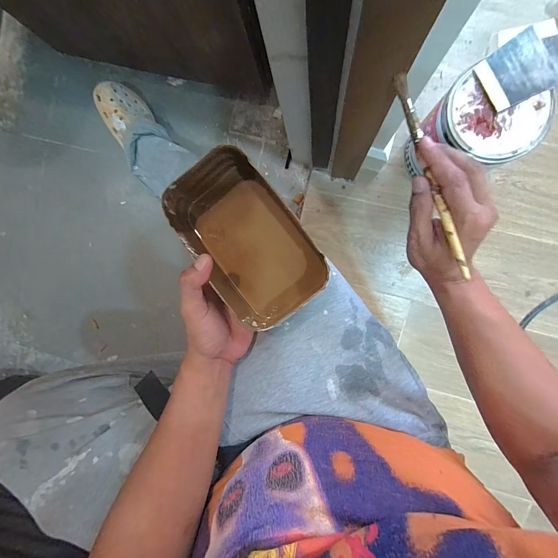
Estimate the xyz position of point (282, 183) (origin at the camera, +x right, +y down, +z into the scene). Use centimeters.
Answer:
(0.9, -24.6, 73.2)

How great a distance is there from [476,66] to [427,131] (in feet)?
0.359

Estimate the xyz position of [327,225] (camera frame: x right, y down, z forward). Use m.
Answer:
(0.121, -0.132, 0.703)

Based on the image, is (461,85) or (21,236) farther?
(21,236)

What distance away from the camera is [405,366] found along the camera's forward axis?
350 mm

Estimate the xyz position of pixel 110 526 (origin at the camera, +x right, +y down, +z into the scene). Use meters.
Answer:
(-0.153, 0.226, 0.259)

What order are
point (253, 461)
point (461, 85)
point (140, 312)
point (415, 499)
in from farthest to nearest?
point (140, 312)
point (461, 85)
point (253, 461)
point (415, 499)

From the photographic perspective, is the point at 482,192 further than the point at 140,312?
No

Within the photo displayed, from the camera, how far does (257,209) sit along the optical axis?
0.337 m

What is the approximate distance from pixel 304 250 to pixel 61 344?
913mm

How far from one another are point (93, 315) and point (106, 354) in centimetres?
11.8

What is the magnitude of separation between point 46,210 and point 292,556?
3.330 ft

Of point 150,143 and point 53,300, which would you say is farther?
point 53,300

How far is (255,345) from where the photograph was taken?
0.362 m

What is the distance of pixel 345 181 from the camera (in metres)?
0.692

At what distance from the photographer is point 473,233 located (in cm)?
28.1

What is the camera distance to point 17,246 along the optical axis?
0.834 meters

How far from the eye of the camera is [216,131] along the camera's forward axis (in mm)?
746

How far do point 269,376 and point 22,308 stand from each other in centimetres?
91.1

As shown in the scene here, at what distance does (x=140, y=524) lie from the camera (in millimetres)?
251

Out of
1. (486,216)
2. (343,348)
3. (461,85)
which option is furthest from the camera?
(461,85)

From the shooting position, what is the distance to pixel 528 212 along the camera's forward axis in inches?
25.16

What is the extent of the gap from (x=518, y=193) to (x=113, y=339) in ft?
3.624
